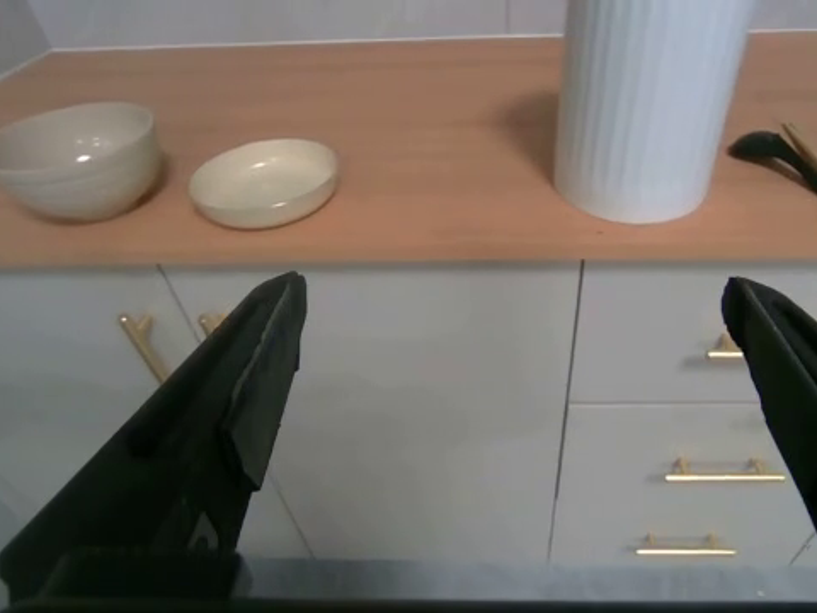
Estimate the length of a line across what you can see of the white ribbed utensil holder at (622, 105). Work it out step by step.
True size: about 11.4 cm
Opposite edges: (560, 100), (725, 114)
Size in pixels = sqrt((725 - 560)^2 + (114 - 100)^2) = 166 px
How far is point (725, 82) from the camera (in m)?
0.363
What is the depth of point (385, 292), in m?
0.452
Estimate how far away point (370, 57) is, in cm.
74.7
